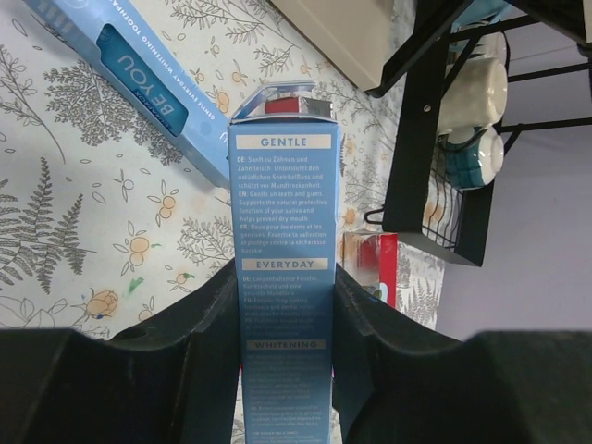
* **depth of the point at column 444, row 251:** 50.4 centimetres
* **depth of the point at column 184, row 47:** 26.3 centimetres
* **depth of the point at column 535, row 71:** 62.2 centimetres
* **depth of the point at column 264, row 333:** 12.1 centimetres
* **depth of the point at column 250, row 55:** 30.7 centimetres
* **depth of the point at column 270, row 262:** 11.4 centimetres
* **viewer distance to the point at column 205, row 162:** 24.5 centimetres
* **the point at column 264, row 333 / the point at column 535, row 71 distance:** 73.0 centimetres
